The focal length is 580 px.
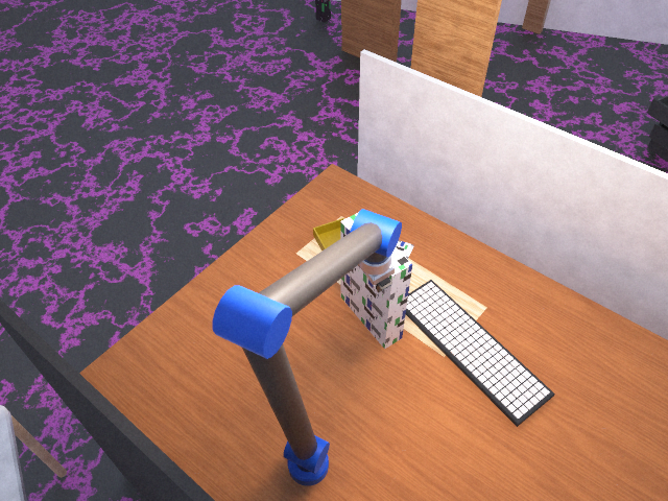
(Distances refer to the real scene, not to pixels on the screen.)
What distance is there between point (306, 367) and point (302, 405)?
0.477 metres

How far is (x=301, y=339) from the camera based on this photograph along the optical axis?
4.961ft

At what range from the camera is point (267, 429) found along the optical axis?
4.446 feet

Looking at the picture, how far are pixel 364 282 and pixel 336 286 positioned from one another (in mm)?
231

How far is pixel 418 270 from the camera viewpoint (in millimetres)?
1654

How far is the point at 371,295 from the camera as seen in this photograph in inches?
55.43

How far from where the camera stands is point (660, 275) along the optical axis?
1.583m

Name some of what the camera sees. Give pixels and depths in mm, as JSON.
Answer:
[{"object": "keyboard", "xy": [477, 353], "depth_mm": 1458}]

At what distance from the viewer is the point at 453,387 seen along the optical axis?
4.653 ft

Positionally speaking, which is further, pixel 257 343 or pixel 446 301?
pixel 446 301

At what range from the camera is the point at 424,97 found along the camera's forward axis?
1.737m

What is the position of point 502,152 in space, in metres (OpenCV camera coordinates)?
(0.485, -0.281, 1.675)

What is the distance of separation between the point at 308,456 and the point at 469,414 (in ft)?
1.376

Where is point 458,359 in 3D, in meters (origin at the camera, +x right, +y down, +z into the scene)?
(0.311, 0.272, 1.448)

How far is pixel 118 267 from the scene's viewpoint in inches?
96.67

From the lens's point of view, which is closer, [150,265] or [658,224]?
[658,224]

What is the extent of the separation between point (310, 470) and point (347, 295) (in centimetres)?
49.0

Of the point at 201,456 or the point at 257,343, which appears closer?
the point at 257,343
